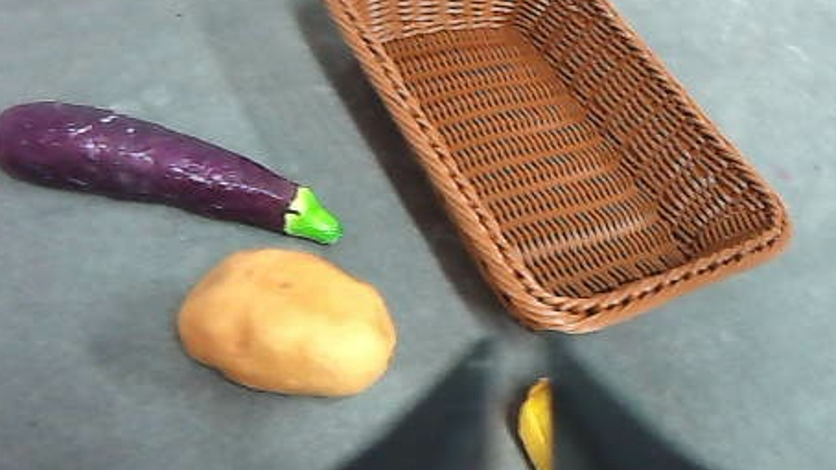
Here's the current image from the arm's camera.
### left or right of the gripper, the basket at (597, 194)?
Right.

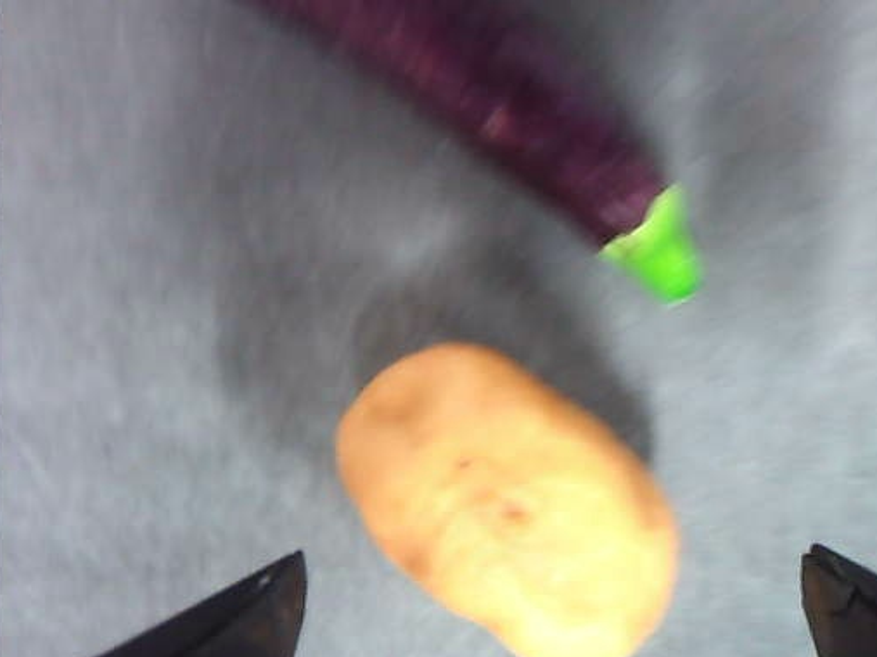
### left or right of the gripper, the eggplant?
Left.

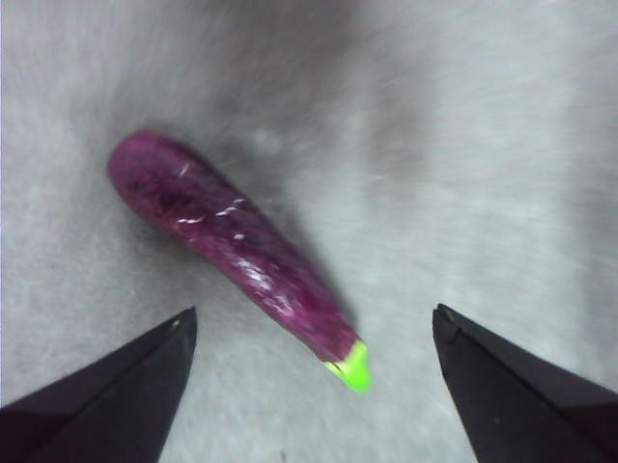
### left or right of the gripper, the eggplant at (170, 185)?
Left.

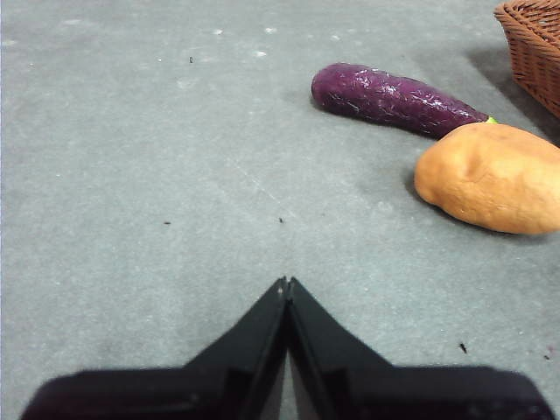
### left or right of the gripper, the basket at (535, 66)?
Right.

